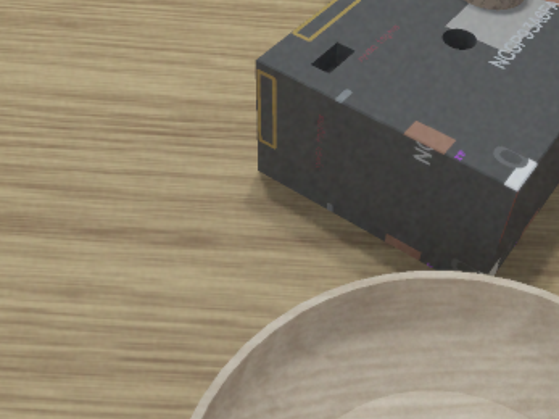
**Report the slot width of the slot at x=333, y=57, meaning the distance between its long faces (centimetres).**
approximately 0.8cm

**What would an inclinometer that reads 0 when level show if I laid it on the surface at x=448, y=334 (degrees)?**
approximately 49 degrees

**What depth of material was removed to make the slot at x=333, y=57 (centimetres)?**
approximately 0.9cm

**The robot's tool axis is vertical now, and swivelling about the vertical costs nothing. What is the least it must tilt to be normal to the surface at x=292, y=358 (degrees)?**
approximately 58 degrees

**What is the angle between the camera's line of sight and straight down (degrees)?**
approximately 41 degrees

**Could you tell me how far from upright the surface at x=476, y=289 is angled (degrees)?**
approximately 11 degrees

